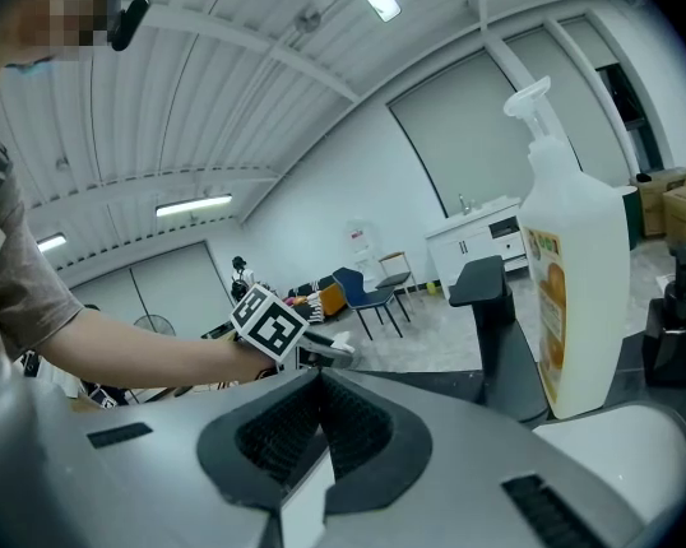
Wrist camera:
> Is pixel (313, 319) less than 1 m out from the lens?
No.
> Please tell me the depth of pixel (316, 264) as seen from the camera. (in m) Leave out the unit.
3.613
